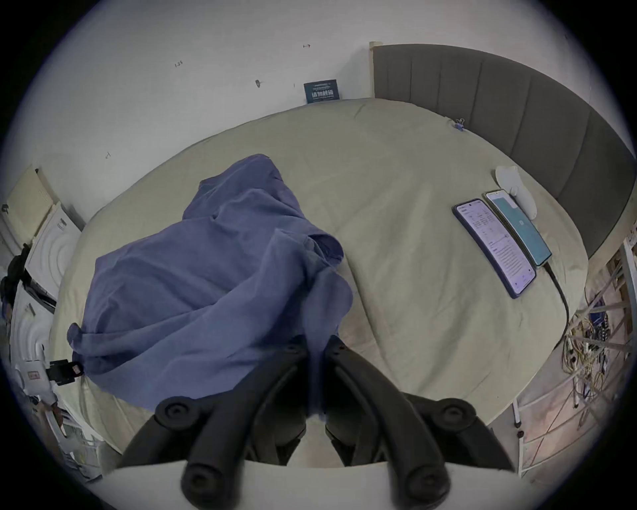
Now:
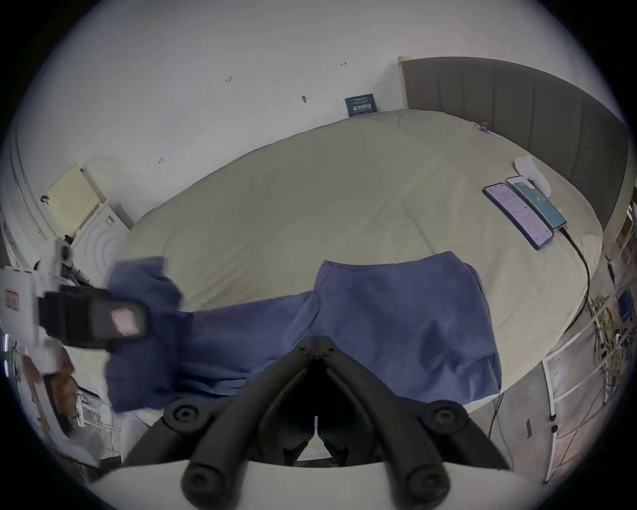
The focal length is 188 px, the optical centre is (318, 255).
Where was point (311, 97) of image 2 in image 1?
[266, 81]
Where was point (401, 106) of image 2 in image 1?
[366, 94]
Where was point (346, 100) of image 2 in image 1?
[305, 85]
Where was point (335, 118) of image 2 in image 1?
[291, 105]
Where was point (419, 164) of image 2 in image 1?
[372, 168]
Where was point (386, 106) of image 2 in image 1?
[349, 93]
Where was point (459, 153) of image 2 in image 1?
[426, 154]
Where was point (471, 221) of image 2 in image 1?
[431, 258]
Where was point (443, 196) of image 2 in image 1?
[396, 218]
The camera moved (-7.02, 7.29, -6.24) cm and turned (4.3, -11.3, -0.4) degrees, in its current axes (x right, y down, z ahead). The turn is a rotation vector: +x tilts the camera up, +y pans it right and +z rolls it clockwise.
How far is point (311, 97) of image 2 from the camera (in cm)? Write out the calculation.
In image 1: (266, 81)
Lens distortion: too large to triangulate
Depth by eye ~ 79.8 cm
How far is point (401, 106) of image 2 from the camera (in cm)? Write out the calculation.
In image 1: (366, 94)
Lens distortion: too large to triangulate
Depth by eye ~ 83.7 cm
